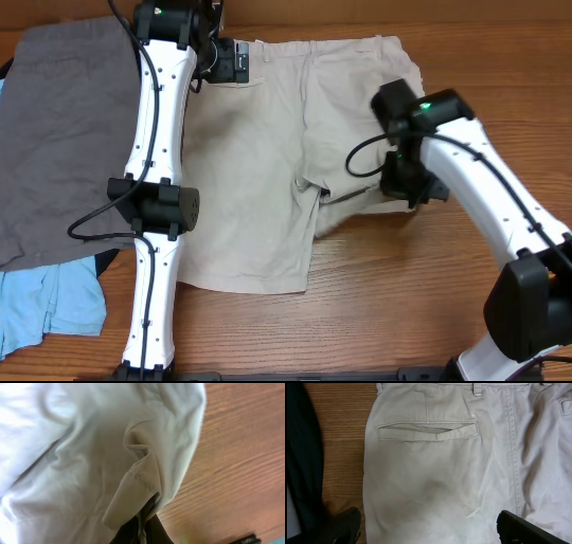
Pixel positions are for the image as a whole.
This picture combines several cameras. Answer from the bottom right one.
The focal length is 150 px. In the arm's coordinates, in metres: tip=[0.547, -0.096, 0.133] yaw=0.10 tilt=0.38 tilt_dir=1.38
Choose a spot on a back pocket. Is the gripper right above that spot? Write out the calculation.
Back pocket: pixel (427, 430)
Where the gripper would land: (419, 477)
Error right in the image ≈ 0.011 m
Error up in the image ≈ 0.074 m
Image right, in the arm's axes = (cos(yaw), sin(yaw)) = (cos(0.10), sin(0.10)) = (0.995, 0.100)
Image up, in the arm's axes = (-sin(yaw), cos(yaw)) = (-0.100, 0.995)
Move = error right · image right + error up · image up = 0.011 · (0.995, 0.100) + 0.074 · (-0.100, 0.995) = (0.004, 0.075) m
Goal = tip + move = (0.547, -0.096) + (0.004, 0.075) = (0.551, -0.021) m
Length of the move = √(0.004² + 0.075²) = 0.075 m
Lined up (within 0.02 m)? 0.075 ≥ 0.02, so no
